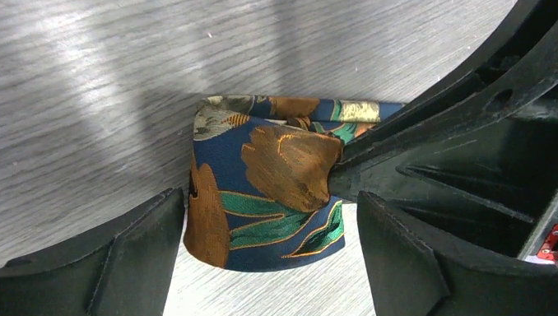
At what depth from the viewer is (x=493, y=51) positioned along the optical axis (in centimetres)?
13.1

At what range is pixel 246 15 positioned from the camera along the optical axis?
15.3 cm

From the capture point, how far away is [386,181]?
149 mm

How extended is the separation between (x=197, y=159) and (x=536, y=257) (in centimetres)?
13.1

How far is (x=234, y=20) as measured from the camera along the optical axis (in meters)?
0.151

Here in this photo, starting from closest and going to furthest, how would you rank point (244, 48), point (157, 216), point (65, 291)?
point (65, 291), point (157, 216), point (244, 48)

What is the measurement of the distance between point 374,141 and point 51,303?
135 mm

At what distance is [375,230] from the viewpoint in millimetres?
120

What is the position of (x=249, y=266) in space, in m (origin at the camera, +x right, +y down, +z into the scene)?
(-0.012, 0.042, 0.140)

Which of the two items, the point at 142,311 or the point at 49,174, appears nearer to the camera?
the point at 142,311

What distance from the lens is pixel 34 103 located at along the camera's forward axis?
11.5cm

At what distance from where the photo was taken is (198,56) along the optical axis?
14.5 centimetres

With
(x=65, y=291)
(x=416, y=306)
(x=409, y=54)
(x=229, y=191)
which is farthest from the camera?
(x=409, y=54)

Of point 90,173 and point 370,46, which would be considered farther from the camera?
point 370,46

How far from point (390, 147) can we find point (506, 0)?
10.19 inches

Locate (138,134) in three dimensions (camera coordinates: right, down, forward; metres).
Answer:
(-0.055, -0.009, 0.139)

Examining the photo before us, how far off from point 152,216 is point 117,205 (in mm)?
41

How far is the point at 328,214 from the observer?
0.526ft

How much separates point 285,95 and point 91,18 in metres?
0.093

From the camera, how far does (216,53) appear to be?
5.90 inches

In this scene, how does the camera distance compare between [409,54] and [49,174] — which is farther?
[409,54]

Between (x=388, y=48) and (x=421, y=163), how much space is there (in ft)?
0.357

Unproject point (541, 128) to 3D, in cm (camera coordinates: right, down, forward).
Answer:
(8.4, -0.9, 11.3)
